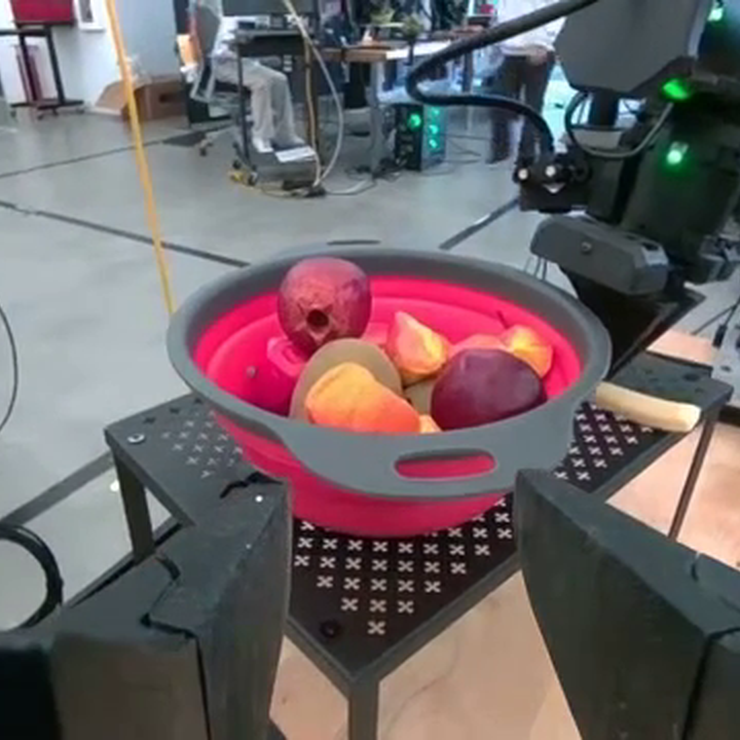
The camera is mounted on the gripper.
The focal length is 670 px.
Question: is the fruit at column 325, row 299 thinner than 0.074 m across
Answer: yes

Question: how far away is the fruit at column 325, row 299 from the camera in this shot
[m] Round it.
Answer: Maybe 0.30 m.

